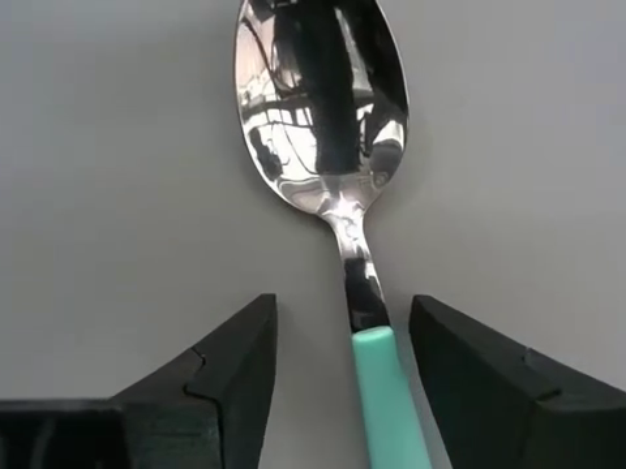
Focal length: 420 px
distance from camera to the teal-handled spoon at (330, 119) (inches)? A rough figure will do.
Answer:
4 in.
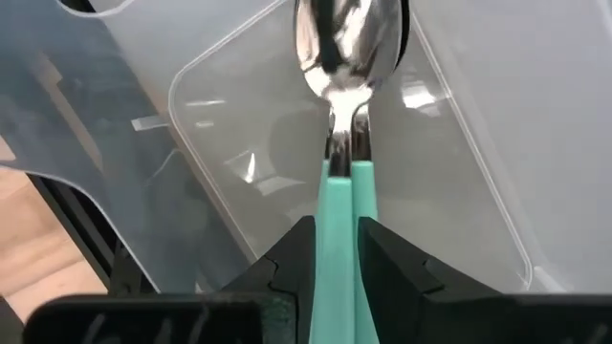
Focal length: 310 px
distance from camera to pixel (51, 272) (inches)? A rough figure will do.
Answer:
8 in.
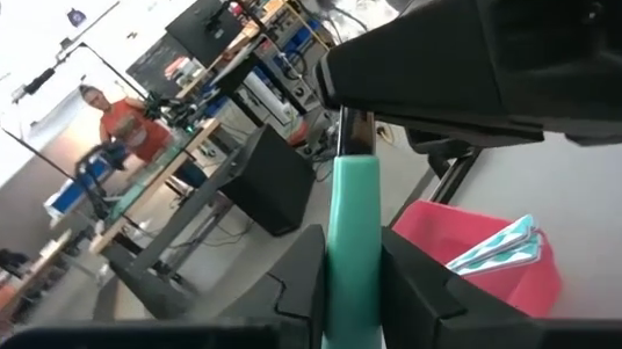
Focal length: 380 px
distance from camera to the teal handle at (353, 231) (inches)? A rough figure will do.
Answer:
4 in.
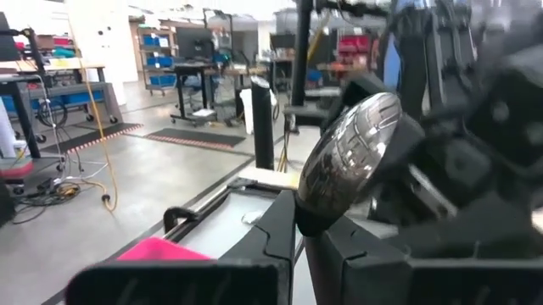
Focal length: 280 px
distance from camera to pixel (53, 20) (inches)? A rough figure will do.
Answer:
169 in.
